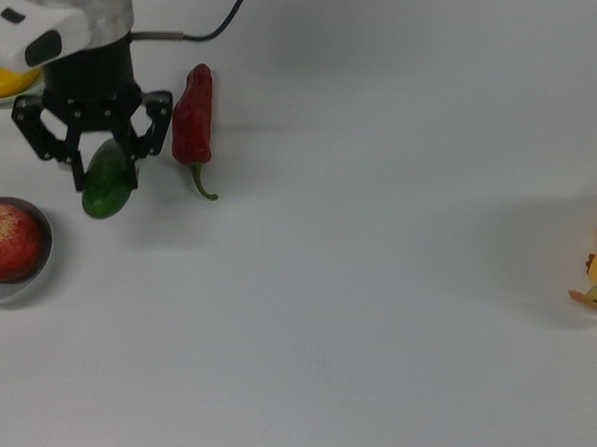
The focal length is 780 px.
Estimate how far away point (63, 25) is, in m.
0.59
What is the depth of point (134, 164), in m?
0.75
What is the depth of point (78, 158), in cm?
74.3
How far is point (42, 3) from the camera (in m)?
0.59
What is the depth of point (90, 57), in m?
0.63
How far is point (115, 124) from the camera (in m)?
0.70
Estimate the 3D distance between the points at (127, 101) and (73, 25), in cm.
11.3
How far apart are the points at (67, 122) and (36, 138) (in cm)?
3.6
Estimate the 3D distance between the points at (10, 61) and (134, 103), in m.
0.14
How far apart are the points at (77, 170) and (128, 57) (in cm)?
13.9
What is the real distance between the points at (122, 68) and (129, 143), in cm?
9.1
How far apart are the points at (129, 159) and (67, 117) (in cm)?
7.2
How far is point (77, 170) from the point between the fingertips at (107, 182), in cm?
3.8
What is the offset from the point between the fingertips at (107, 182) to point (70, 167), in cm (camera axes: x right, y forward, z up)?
-2.6, -2.8, 1.4
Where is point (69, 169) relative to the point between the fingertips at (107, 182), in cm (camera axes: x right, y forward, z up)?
-2.8, -2.8, 1.3
